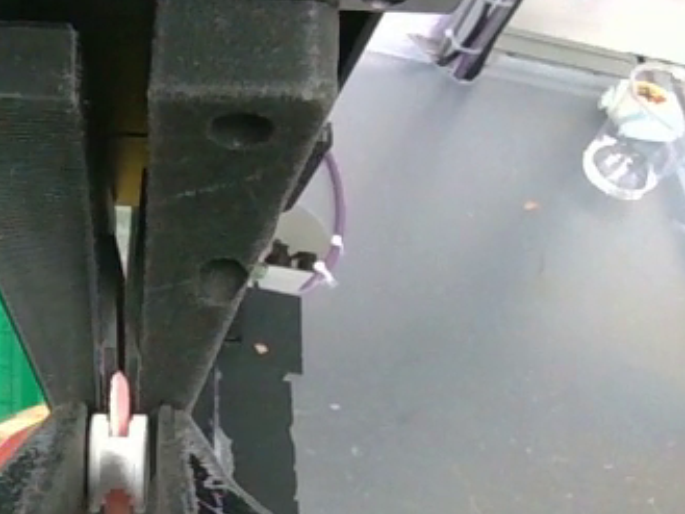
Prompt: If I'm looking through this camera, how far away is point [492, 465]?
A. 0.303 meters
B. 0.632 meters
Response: B

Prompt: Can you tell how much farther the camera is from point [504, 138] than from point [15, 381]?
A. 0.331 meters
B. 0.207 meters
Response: A

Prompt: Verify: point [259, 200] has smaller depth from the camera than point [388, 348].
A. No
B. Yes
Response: B

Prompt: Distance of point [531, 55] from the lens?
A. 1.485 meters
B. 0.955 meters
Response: B

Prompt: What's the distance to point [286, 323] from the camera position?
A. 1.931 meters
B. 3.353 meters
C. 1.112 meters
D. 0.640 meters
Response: D

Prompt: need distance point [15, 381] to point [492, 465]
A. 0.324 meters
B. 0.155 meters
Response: A

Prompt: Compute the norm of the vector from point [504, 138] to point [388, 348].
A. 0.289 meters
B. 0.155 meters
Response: A

